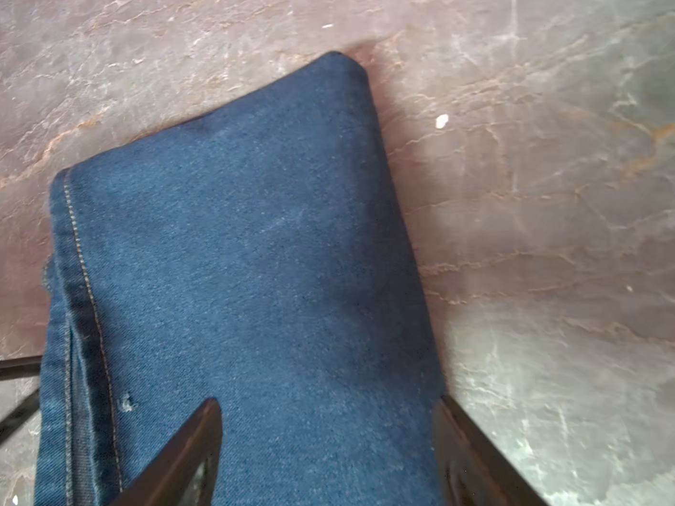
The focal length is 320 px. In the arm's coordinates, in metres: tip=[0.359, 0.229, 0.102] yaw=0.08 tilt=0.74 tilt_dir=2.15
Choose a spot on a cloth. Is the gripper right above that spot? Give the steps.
Cloth: pixel (234, 284)
Going straight down, the gripper lands at: (372, 370)
Error right in the picture ≈ -0.064 m
Error up in the picture ≈ 0.038 m
Picture right, in the arm's axes = (cos(yaw), sin(yaw)) = (cos(0.08), sin(0.08)) = (0.997, 0.080)
Picture up, in the arm's axes = (-sin(yaw), cos(yaw)) = (-0.080, 0.997)
Move = error right × picture right + error up × picture up = -0.064 × (0.997, 0.080) + 0.038 × (-0.080, 0.997) = (-0.067, 0.033) m
New position = tip + move = (0.359, 0.229) + (-0.067, 0.033) = (0.292, 0.262) m
Length of the move = √((-0.067)² + 0.033²) = 0.075 m
Lined up (within 0.02 m)? 0.075 ≥ 0.02, so no
